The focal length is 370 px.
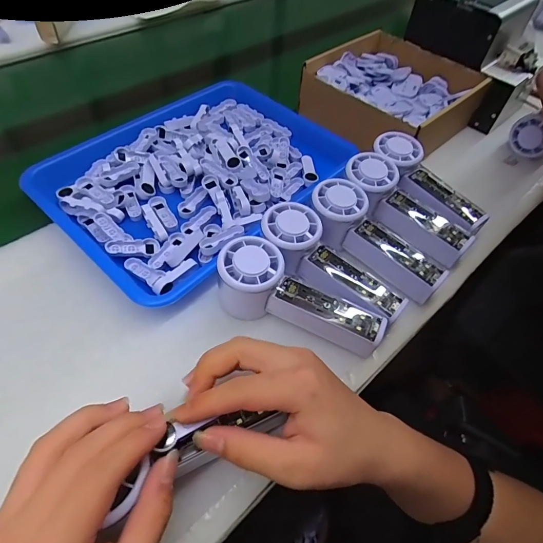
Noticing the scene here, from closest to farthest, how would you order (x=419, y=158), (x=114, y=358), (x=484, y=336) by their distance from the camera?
(x=114, y=358) < (x=419, y=158) < (x=484, y=336)

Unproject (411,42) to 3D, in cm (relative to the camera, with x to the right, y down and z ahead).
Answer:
(22.0, -36.0, 57.8)

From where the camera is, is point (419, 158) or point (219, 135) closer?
point (419, 158)

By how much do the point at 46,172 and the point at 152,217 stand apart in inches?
5.70

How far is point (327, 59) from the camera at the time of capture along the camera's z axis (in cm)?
53.9

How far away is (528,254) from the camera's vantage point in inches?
20.88

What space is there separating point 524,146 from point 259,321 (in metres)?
0.476

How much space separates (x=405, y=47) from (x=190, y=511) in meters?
0.679

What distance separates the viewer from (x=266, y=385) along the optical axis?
0.229 meters

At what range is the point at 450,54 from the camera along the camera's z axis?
0.544m

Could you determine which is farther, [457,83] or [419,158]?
[457,83]

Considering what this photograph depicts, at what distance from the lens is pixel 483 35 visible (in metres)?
0.498

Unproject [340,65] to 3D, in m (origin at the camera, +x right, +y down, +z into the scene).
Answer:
(0.101, -0.302, 0.538)

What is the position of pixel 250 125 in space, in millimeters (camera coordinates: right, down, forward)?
(-30, -208, 522)

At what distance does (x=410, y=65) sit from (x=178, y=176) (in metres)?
0.431

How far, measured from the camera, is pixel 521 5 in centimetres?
51.7

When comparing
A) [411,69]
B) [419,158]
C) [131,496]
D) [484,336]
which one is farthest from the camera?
[411,69]

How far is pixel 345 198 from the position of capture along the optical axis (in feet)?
1.217

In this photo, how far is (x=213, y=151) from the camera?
45.2 centimetres

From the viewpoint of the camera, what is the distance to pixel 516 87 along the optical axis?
0.517 m

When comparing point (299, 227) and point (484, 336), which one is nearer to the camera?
point (299, 227)

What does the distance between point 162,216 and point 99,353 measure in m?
0.166

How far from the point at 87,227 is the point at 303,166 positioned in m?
0.264
